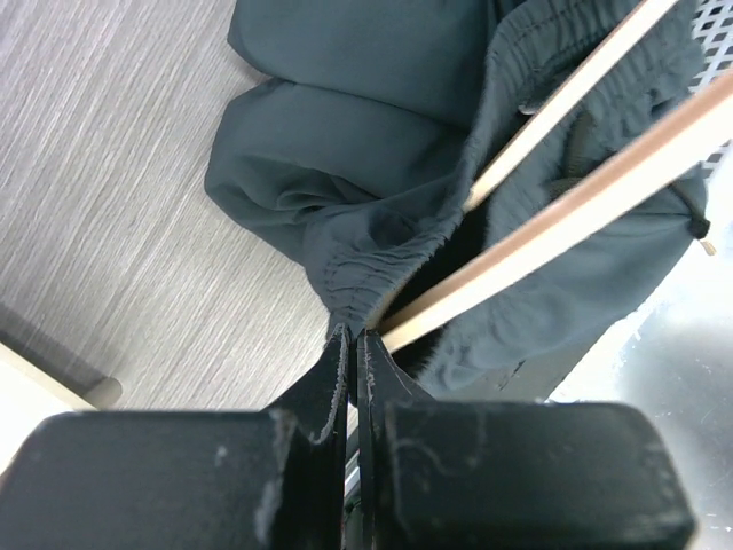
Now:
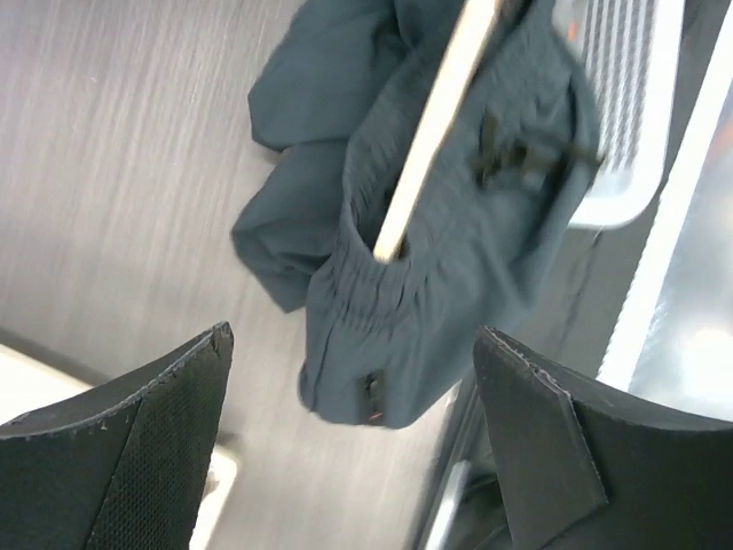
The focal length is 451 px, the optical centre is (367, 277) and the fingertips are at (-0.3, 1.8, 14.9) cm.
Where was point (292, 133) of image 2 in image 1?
[297, 64]
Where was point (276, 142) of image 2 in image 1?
[268, 64]
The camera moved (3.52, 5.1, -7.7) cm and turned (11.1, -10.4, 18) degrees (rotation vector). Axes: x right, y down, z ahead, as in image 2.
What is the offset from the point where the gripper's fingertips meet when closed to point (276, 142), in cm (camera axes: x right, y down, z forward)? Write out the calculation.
Match in image 1: (268, 64)
Lens distortion: small
Corrected for the turn = (268, 64) rotated by (-11.1, 10.4, -18) degrees = (312, 191)
Shift in y = 191 - 142 = 49 px
Pixels from centre = 191 - 277 = -86 px
Depth = (focal length × move down - pixels from centre × move ahead) / shift = (451 × 5.1 - (-86) × (-7.7)) / 49 = (2300.1 - 662.2) / 49 = 1637.9 / 49 = 33.4 cm
Right of the camera = (x - centre x) × depth / focal length = (276 - 367) × 33.4 / 451 = -6.7 cm
Down from the camera = (y - centre y) × depth / focal length = (142 - 277) × 33.4 / 451 = -10.0 cm
From the fingertips = (right, down, depth) - fingertips = (-6.7, -10.0, 33.4) - (-0.3, 1.8, 14.9) = (-6.4, -11.8, 18.5) cm
Between the fingers? no
